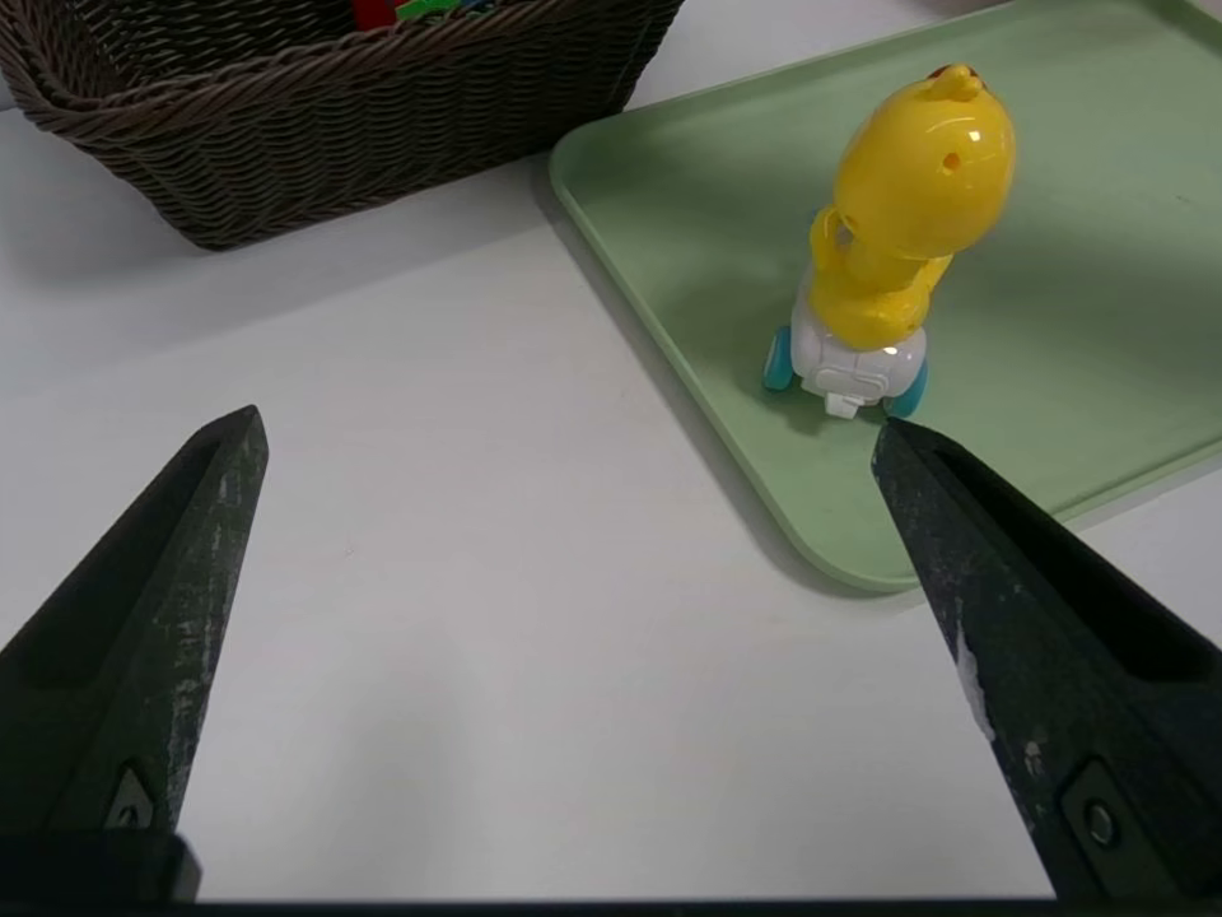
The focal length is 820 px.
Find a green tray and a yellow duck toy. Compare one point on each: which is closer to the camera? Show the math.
Green tray: at (1125, 326), depth ≈ 33.7 cm
Yellow duck toy: at (928, 163), depth ≈ 23.6 cm
Compare the depths: 23.6 < 33.7
Closer: yellow duck toy
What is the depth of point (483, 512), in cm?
30.4
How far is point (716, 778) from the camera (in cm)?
25.1
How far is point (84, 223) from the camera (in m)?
0.397
